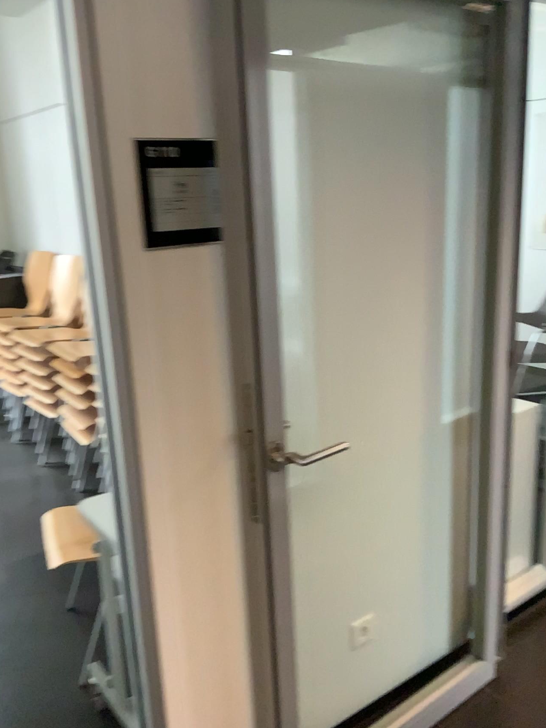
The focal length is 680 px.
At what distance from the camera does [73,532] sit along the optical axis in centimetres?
238

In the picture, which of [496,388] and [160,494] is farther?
[496,388]

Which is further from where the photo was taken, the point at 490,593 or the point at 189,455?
the point at 490,593

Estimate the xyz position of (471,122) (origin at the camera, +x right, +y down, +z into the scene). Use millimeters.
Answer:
(538, -656, 1848)

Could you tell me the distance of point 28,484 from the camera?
3.87 metres

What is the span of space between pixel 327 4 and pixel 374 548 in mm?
1458

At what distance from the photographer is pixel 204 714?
5.67 feet

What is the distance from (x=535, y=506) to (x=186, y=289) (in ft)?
6.21

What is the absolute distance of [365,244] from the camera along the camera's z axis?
5.79 ft

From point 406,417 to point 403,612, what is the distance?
65cm

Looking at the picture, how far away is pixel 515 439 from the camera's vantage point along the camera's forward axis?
267 centimetres

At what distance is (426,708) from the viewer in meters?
2.07

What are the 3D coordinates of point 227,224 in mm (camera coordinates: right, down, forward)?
(-94, -287, 1410)

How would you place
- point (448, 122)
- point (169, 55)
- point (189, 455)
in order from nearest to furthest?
point (169, 55), point (189, 455), point (448, 122)

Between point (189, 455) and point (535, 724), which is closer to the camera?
point (189, 455)

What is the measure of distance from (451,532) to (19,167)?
3568 millimetres

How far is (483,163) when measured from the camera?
1927 millimetres

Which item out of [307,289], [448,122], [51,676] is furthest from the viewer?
[51,676]

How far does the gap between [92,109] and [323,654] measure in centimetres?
154

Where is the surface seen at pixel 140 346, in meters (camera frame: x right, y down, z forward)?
(-0.28, -0.04, 1.46)

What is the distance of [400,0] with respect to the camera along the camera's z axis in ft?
5.31

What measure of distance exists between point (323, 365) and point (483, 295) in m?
0.61

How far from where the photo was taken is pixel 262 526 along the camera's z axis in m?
1.55
